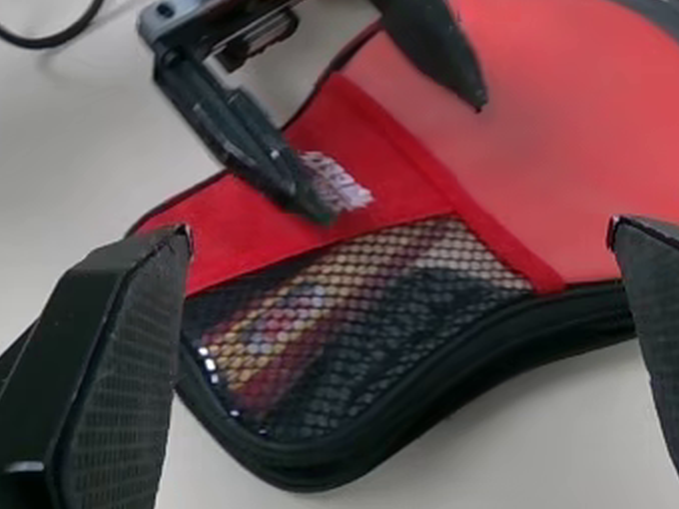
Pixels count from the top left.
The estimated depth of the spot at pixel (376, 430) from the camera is 9.3 inches.
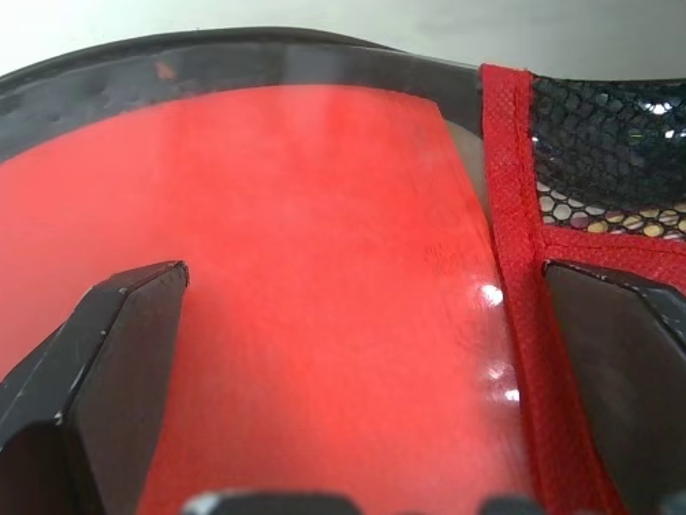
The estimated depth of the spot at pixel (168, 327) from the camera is 3.7 inches.
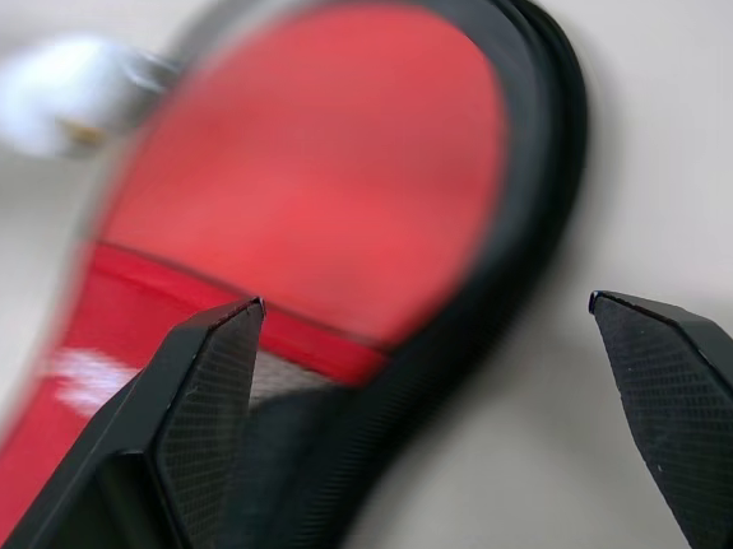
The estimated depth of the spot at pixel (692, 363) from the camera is 2.8 inches.
